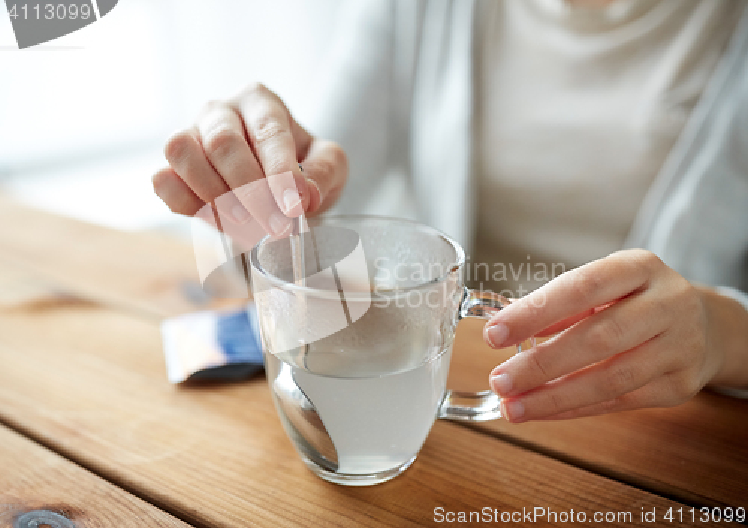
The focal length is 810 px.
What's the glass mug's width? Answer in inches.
roughly 4.3 in
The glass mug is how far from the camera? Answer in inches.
roughly 12.9 in
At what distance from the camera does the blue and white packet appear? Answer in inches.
roughly 17.1 in
